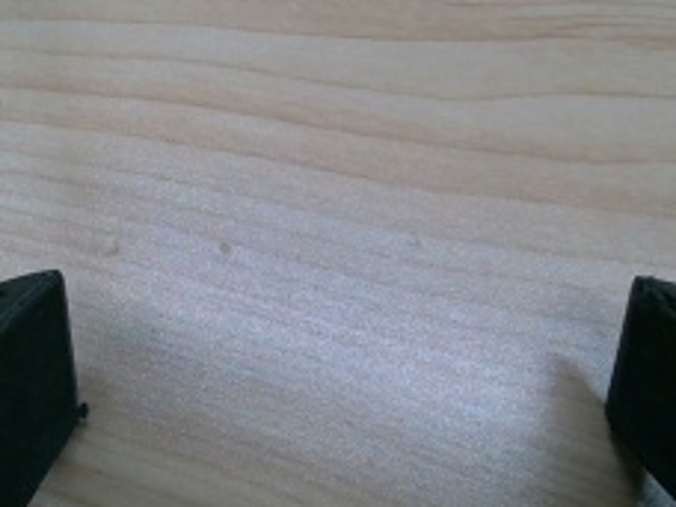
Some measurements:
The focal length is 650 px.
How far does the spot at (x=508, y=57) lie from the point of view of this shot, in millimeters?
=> 139
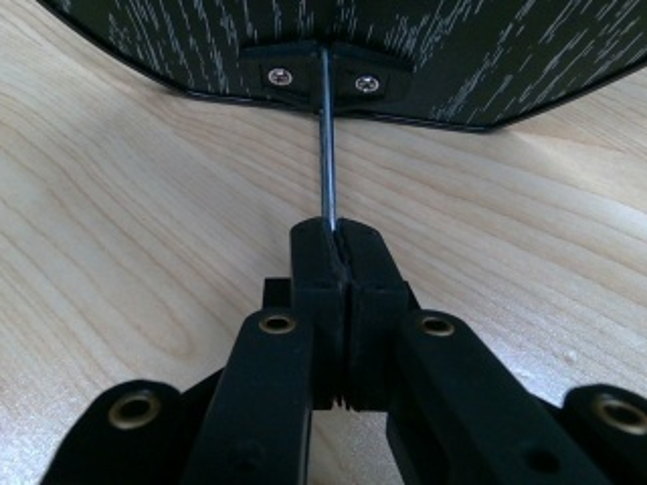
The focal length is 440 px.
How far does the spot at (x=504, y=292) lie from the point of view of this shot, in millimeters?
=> 118
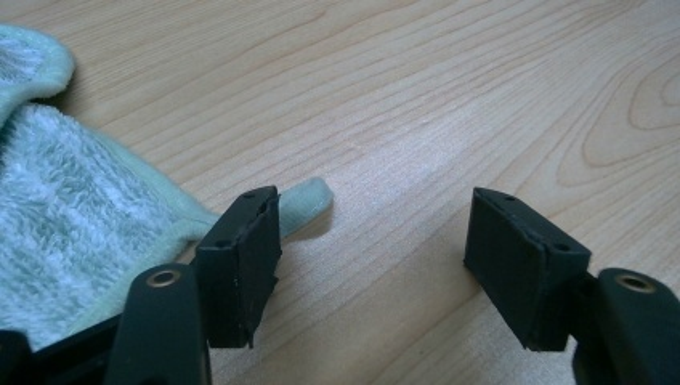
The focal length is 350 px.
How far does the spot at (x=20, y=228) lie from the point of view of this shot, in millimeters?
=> 99
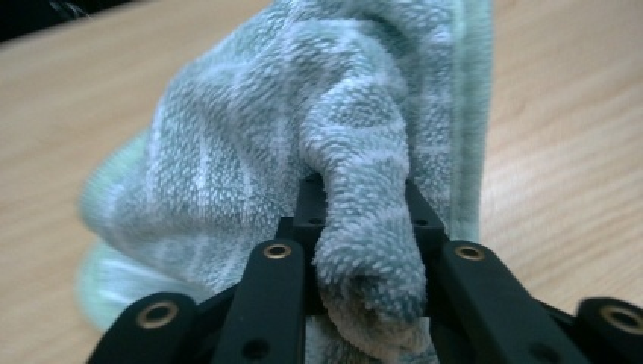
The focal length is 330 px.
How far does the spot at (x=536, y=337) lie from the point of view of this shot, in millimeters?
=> 49
